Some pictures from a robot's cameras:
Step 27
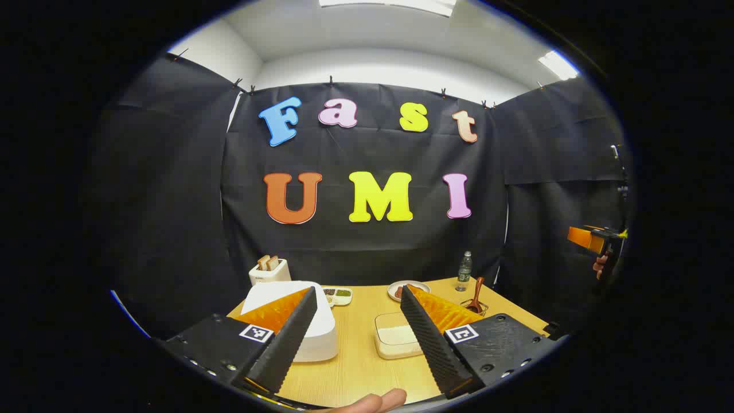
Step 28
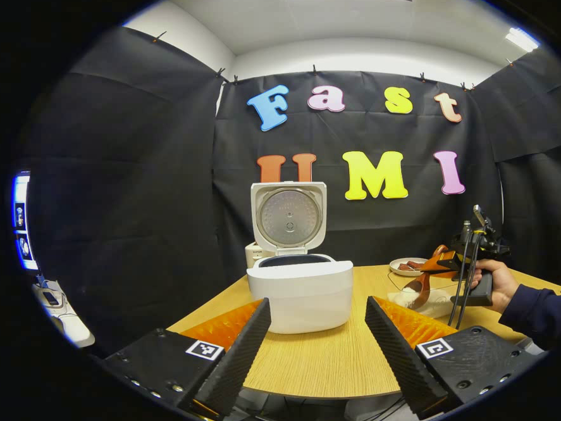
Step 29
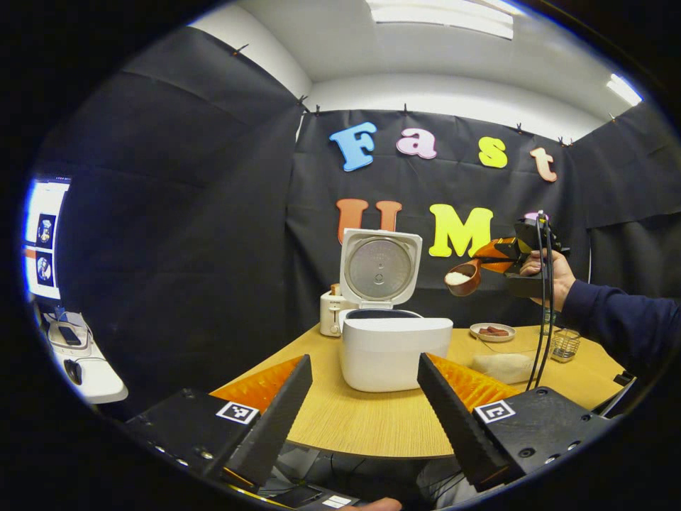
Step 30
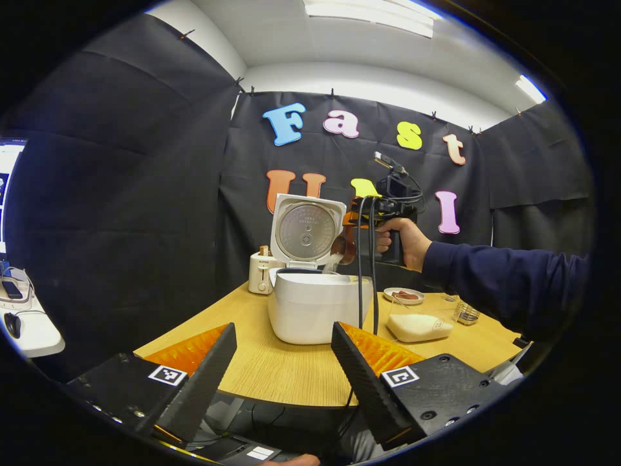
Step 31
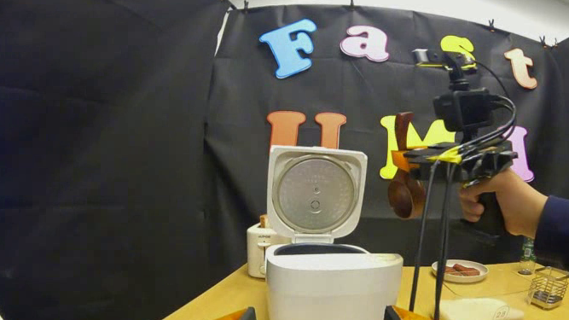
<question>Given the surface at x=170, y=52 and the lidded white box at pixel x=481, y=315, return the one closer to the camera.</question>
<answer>The lidded white box at pixel x=481, y=315.</answer>
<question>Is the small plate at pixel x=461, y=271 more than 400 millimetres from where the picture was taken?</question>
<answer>Yes.</answer>
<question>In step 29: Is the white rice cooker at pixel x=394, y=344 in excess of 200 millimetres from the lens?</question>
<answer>Yes.</answer>
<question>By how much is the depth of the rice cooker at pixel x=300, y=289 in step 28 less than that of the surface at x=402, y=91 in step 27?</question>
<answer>612 millimetres.</answer>
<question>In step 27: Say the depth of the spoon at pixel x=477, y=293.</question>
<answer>452 millimetres.</answer>
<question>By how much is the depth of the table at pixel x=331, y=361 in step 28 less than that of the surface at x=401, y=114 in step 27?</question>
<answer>698 millimetres.</answer>
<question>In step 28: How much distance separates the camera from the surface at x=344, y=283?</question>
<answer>355 millimetres.</answer>
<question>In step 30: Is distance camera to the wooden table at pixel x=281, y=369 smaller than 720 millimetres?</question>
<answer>Yes.</answer>
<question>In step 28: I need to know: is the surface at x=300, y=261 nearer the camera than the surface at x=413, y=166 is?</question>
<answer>Yes.</answer>
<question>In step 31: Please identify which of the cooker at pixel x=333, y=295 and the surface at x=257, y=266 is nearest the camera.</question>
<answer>The cooker at pixel x=333, y=295.</answer>
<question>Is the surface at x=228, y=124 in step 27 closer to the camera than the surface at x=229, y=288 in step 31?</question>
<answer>No.</answer>
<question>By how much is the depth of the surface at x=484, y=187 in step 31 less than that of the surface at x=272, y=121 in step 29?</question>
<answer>647 millimetres.</answer>
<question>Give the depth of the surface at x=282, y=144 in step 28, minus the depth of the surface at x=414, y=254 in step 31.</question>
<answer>168 millimetres.</answer>
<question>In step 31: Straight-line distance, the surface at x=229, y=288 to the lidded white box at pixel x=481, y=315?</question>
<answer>571 millimetres.</answer>
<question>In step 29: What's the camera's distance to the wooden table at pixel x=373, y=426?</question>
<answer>268 millimetres.</answer>
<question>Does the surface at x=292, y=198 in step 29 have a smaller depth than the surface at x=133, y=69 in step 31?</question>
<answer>No.</answer>
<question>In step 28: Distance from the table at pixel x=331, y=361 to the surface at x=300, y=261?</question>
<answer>365 millimetres.</answer>
